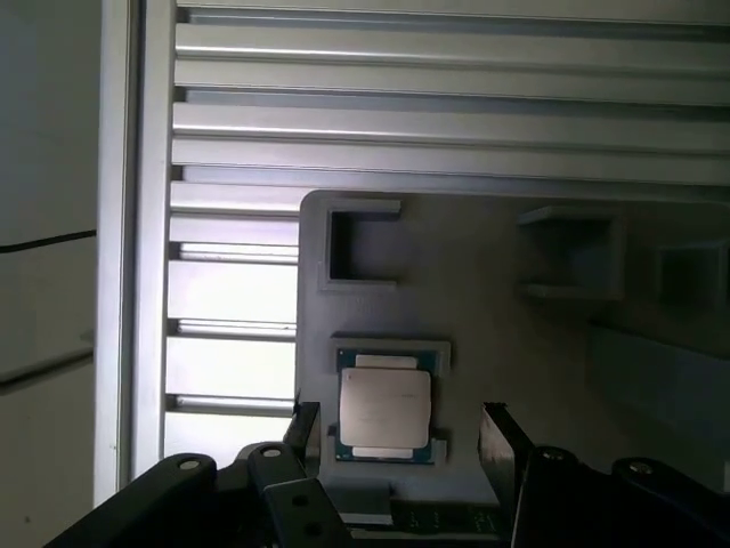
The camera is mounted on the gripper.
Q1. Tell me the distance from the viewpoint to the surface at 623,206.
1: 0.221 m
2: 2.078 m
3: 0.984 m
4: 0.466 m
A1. 1

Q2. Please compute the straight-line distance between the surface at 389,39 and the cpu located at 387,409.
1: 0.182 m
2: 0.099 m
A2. 1

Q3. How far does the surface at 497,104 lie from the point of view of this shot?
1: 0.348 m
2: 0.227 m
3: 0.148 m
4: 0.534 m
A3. 2

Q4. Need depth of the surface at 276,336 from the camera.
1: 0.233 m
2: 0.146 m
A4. 1

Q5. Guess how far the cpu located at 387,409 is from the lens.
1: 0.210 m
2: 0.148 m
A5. 1

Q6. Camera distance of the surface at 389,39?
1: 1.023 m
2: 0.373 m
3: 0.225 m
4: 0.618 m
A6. 3

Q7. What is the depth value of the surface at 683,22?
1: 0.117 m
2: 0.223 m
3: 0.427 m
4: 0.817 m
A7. 2

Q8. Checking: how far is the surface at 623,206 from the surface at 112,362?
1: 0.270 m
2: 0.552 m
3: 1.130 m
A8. 1

